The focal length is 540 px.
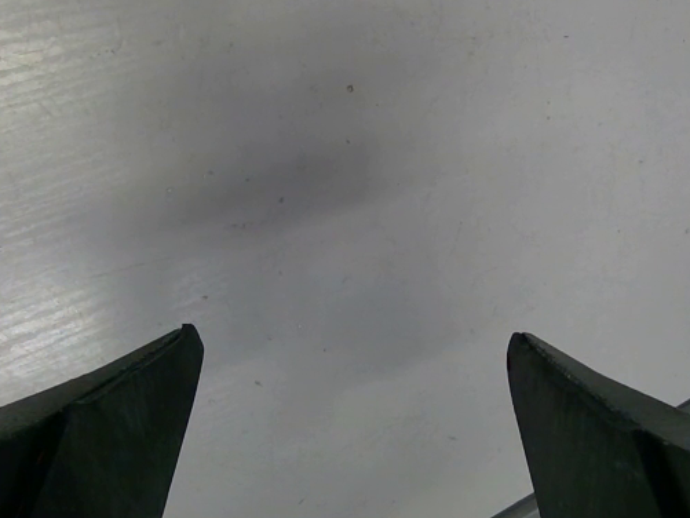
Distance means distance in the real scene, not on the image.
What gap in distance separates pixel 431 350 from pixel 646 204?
0.162 meters

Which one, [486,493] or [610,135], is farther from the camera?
[486,493]

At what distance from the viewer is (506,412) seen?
32.2 cm

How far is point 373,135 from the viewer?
0.248m

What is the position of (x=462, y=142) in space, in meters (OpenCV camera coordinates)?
(0.058, -0.057, 0.264)

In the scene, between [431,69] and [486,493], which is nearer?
[431,69]

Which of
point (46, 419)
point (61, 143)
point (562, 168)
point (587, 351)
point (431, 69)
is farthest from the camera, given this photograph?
point (587, 351)

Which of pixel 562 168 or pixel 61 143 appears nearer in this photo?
pixel 61 143

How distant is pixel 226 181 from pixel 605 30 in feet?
0.688

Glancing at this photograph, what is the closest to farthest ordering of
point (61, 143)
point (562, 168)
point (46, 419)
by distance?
point (46, 419), point (61, 143), point (562, 168)

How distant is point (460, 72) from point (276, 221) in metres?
0.112

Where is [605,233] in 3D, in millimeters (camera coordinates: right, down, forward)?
(155, -15, 313)

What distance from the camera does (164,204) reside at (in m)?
0.225

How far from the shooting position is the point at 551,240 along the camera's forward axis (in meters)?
0.300

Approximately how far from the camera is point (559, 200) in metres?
0.294

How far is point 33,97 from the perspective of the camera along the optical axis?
0.657ft

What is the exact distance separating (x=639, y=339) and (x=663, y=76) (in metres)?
0.166

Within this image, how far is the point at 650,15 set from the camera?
284 millimetres

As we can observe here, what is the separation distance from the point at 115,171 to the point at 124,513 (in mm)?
146

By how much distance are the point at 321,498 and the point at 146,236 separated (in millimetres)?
169

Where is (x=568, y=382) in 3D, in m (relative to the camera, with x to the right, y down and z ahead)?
(0.044, 0.024, 0.103)

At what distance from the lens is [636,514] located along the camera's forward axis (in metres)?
0.074

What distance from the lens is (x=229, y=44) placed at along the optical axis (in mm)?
217
